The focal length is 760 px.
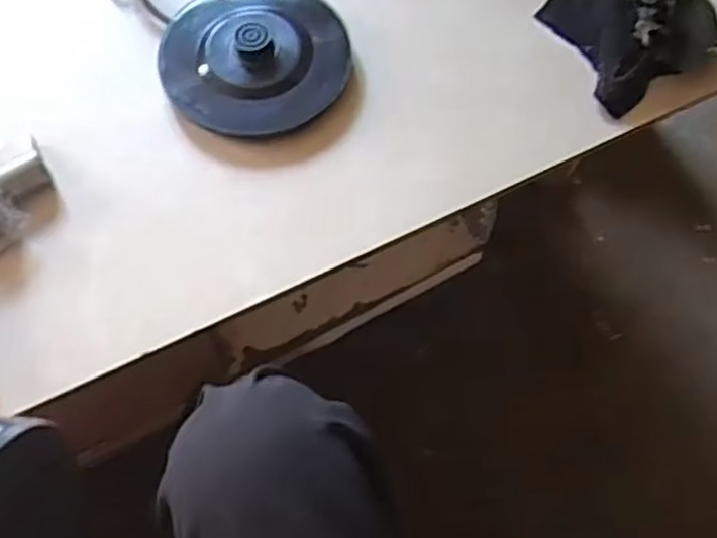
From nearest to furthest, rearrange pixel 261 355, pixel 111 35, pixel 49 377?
pixel 49 377 < pixel 111 35 < pixel 261 355

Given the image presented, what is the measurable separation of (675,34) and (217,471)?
0.446m

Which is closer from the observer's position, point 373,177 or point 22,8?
point 373,177

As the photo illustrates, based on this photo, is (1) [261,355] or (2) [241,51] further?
(1) [261,355]

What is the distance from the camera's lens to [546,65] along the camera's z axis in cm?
58.7

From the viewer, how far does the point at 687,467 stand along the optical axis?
0.910m

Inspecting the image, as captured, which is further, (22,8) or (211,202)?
(22,8)

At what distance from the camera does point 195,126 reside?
558 mm

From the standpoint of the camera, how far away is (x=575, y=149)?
1.820 ft

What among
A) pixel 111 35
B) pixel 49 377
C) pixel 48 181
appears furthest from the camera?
pixel 111 35

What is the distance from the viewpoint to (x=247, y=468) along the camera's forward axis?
384 millimetres

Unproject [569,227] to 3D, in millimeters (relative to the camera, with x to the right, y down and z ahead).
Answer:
(291, -57, 1047)

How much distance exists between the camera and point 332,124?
22.34 inches

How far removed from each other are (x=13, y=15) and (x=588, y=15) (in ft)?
1.566

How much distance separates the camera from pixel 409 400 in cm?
97.9

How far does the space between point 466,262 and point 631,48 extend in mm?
395

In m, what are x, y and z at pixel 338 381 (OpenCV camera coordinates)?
(-0.025, 0.145, 0.980)

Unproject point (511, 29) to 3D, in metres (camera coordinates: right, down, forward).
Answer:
(0.122, -0.191, 0.605)

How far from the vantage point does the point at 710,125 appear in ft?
3.622

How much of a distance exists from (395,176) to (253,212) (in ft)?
0.344

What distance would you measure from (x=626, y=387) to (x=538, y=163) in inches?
21.11

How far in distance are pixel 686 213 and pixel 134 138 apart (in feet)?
2.546

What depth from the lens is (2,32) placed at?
2.074 ft
